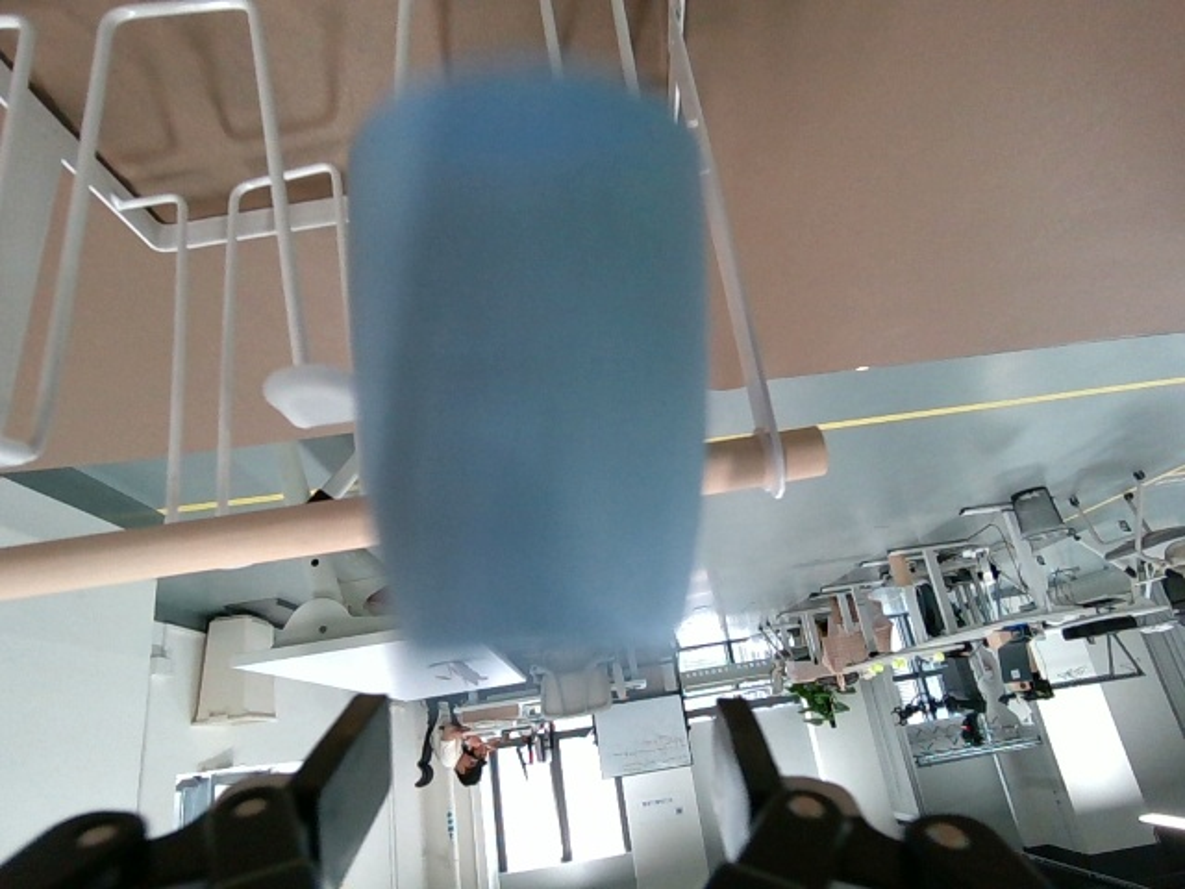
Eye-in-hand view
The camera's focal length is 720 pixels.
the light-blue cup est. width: 6.0 cm
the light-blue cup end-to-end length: 9.8 cm
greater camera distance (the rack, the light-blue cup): the rack
